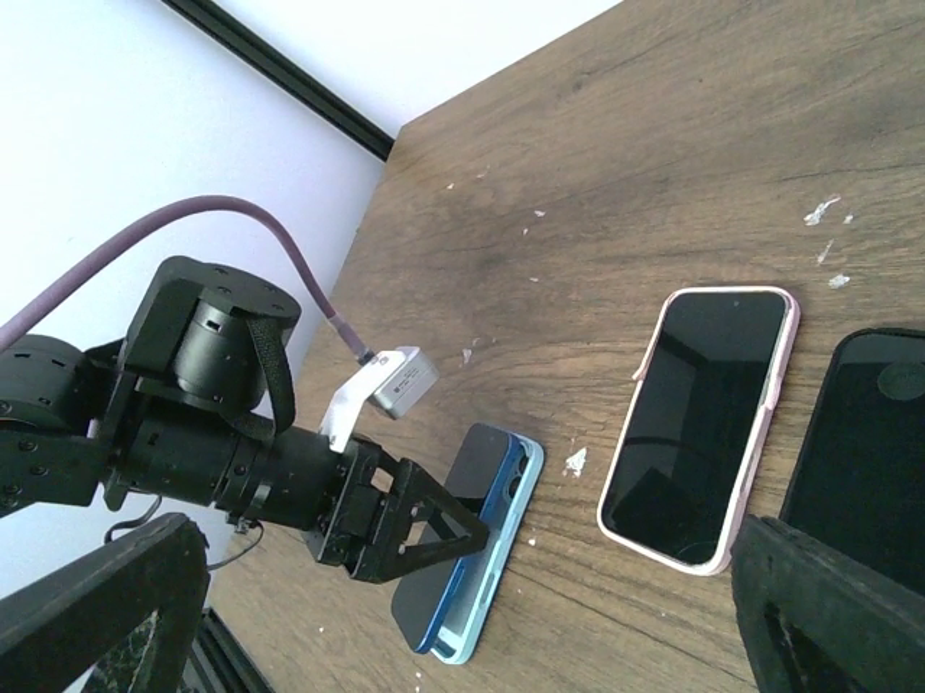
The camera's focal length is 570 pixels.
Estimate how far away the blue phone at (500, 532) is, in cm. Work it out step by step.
Physical span ≈ 14.9 cm
Opposite edges: (447, 663), (536, 444)
Apparent span = √((536 − 447)² + (663 − 444)²) = 236 px
Distance = focal length × physical span / apparent span = 570 × 14.9 / 236 = 36.0 cm
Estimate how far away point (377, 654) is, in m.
0.42
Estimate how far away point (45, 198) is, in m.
0.64
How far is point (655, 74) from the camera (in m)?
0.46
